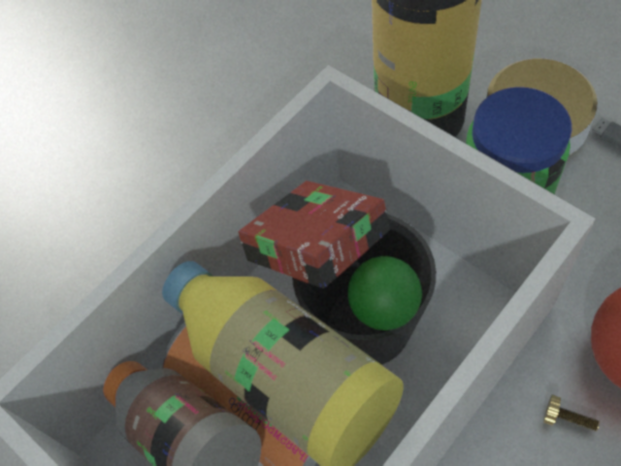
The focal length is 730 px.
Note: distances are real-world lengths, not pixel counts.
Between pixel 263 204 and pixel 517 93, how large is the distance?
0.611ft

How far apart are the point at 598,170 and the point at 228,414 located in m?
0.353

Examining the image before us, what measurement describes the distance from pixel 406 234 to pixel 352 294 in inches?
2.75

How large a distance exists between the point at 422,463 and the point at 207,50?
0.433 metres

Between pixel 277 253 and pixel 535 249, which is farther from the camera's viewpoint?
pixel 535 249

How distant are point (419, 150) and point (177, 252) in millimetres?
168

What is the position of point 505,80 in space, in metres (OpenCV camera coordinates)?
(0.156, -0.122, 0.581)

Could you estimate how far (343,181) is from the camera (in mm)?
584

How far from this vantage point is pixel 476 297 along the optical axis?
0.525 meters

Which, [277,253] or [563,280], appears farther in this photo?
[563,280]

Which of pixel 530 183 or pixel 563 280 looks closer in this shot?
pixel 530 183

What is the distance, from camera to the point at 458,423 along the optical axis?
0.438 metres

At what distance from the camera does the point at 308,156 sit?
52.1 cm

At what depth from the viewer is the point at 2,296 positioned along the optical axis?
0.565 metres

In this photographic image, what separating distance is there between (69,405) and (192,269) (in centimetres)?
11.6

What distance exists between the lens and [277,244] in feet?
1.362

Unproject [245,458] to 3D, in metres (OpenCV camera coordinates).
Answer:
(-0.036, 0.125, 0.405)

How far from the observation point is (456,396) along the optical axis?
372 mm

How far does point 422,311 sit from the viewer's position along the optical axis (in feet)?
1.419

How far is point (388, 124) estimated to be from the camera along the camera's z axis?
0.476m

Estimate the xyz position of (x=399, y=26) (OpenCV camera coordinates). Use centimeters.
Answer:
(5.9, -13.8, 48.8)
